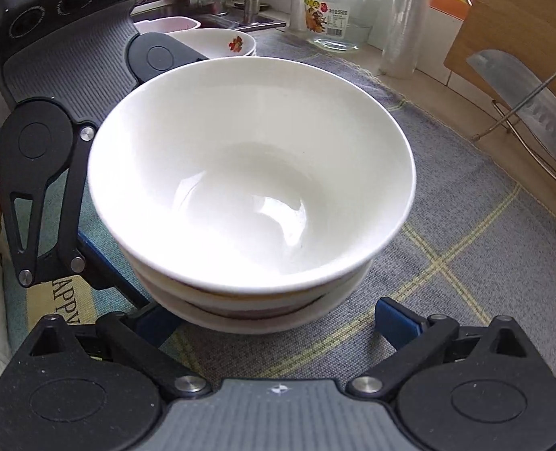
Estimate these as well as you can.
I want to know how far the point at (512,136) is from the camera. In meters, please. 0.288 meters
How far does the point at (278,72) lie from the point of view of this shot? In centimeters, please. 12.7 centimeters
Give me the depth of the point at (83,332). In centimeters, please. 8.1 centimeters
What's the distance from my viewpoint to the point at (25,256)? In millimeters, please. 97 millimeters
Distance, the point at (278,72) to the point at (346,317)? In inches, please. 5.1 inches
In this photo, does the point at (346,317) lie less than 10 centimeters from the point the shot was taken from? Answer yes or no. no
